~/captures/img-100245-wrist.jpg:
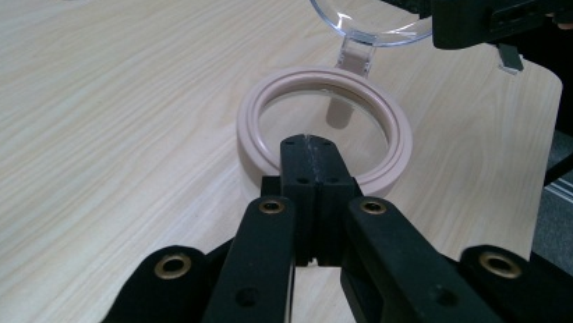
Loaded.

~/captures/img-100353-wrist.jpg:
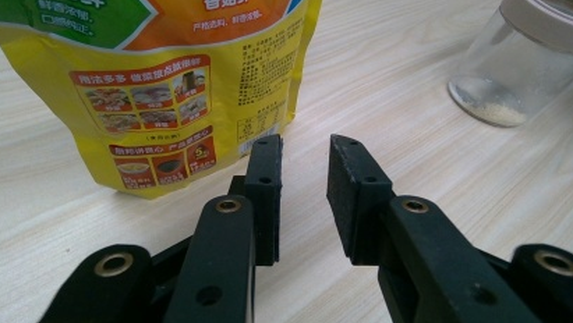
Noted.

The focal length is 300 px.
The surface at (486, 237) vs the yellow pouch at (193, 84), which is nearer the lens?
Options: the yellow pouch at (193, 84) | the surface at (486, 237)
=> the yellow pouch at (193, 84)
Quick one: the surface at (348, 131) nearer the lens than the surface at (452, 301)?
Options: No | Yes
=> No
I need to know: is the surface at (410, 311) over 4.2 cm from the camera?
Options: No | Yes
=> Yes
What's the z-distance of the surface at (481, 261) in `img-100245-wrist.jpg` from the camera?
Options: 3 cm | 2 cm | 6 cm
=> 6 cm
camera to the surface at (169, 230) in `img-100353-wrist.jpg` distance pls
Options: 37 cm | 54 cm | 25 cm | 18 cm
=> 18 cm
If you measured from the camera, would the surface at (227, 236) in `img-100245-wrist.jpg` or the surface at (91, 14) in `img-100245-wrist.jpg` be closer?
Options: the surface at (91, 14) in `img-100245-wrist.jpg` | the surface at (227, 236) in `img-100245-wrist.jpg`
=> the surface at (227, 236) in `img-100245-wrist.jpg`
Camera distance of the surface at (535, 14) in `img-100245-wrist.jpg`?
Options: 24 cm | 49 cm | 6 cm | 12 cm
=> 12 cm
